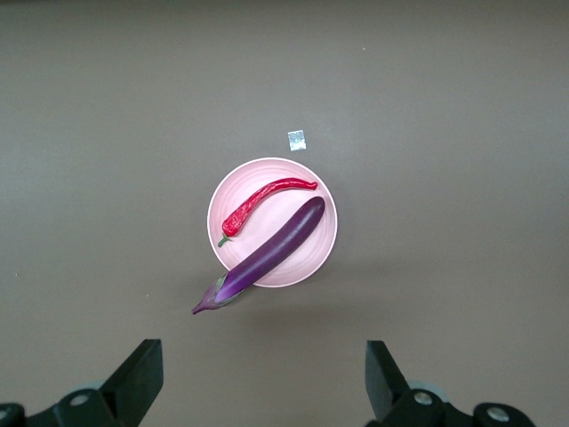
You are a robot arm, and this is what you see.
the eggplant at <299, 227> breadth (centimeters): 3.5
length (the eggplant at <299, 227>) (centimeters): 23.0
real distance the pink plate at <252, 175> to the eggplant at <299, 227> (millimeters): 112
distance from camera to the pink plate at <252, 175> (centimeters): 53.1
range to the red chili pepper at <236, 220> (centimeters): 52.0
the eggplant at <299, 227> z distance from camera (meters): 0.492
